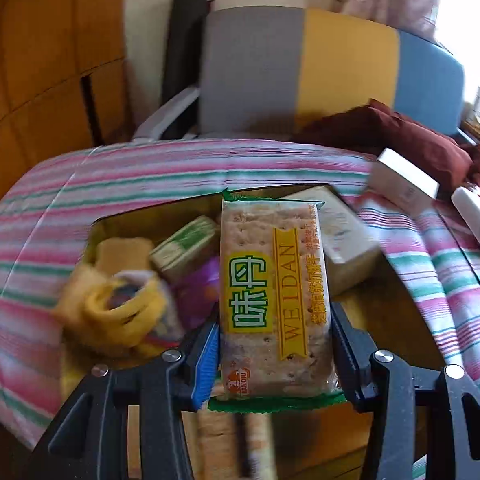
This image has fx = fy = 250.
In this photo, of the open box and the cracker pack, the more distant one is the open box.
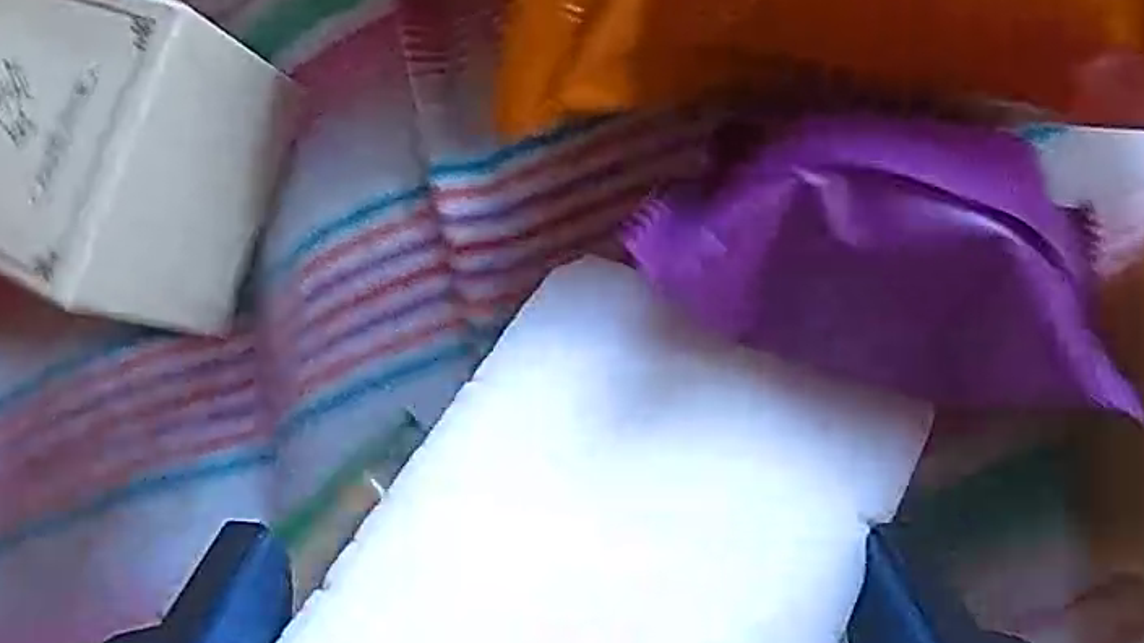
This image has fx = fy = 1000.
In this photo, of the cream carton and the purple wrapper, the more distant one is the cream carton.
